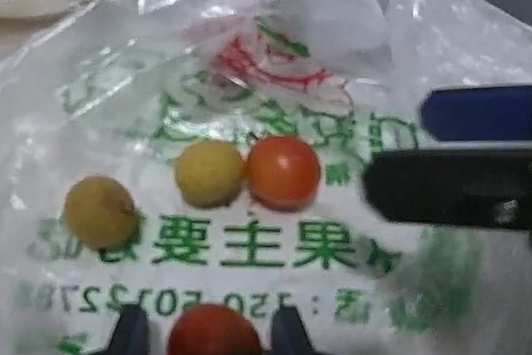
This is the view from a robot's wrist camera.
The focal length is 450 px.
Hey, how wide's the red tomato @ (281,163) (millimeters)? -> 28mm
